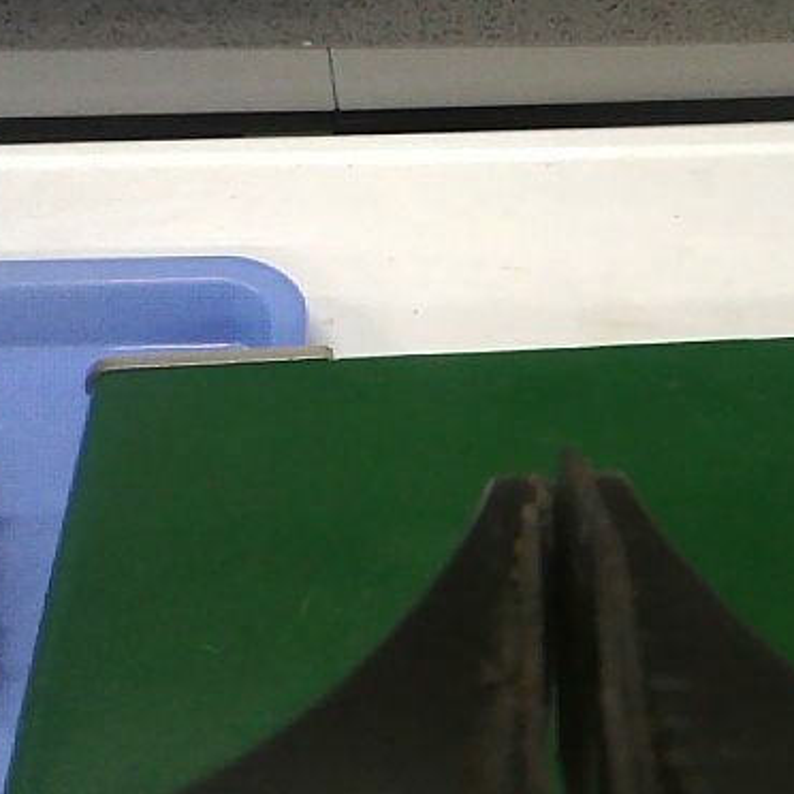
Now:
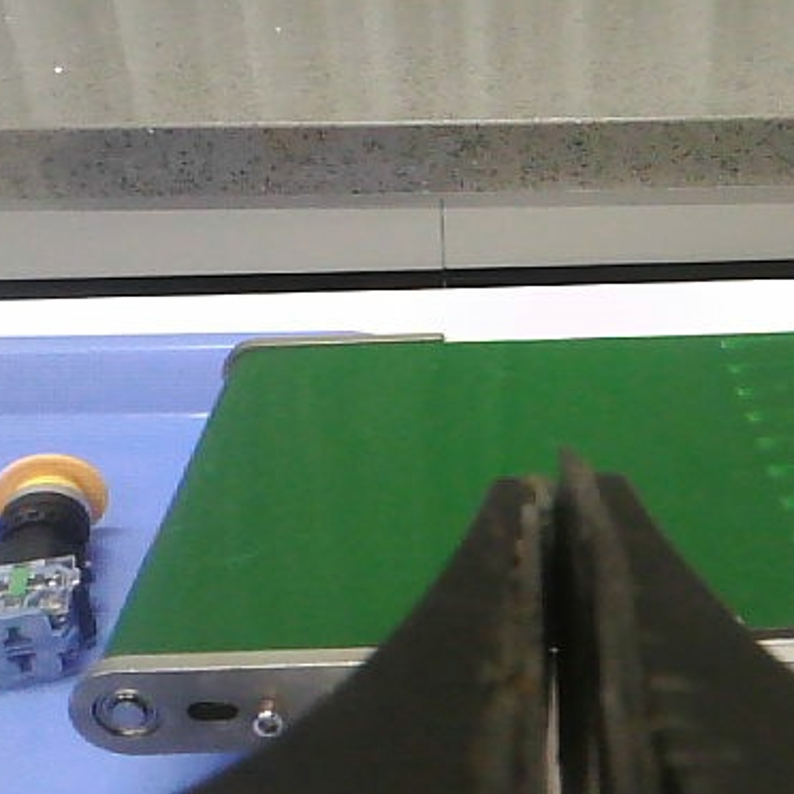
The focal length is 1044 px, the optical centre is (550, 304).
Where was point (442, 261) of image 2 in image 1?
[335, 101]
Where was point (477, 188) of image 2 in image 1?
[368, 40]
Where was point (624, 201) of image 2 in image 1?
[540, 48]
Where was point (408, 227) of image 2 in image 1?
[291, 71]
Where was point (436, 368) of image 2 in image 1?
[323, 401]
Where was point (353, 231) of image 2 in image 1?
[226, 75]
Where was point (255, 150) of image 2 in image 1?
out of view
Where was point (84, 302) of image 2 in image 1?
out of view
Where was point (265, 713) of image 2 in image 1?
out of view
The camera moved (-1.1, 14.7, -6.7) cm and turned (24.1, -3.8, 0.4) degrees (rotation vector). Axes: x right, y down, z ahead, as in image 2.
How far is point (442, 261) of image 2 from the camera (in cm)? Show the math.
Match in image 1: (335, 101)
Lens distortion: small
Without the rotation = (335, 101) rotated by (-24.1, 3.8, -0.4) degrees = (406, 548)
Disparity in y = 548 - 261 = 287 px
Pixels from centre = 548 - 304 = 244 px
Depth = (focal length * move down - pixels from centre * move ahead) / disparity = (1044 * 14.7 - 244 * (-6.7)) / 287 = (15346.8 - (-1634.8)) / 287 = 16981.6 / 287 = 59.2 cm
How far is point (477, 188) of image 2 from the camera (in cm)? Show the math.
Match in image 1: (368, 40)
Lens distortion: small
Without the rotation = (368, 40) rotated by (-24.1, 3.8, -0.4) degrees = (442, 488)
Disparity in y = 488 - 188 = 300 px
Pixels from centre = 488 - 304 = 184 px
Depth = (focal length * move down - pixels from centre * move ahead) / disparity = (1044 * 14.7 - 184 * (-6.7)) / 300 = (15346.8 - (-1232.8)) / 300 = 16579.6 / 300 = 55.3 cm
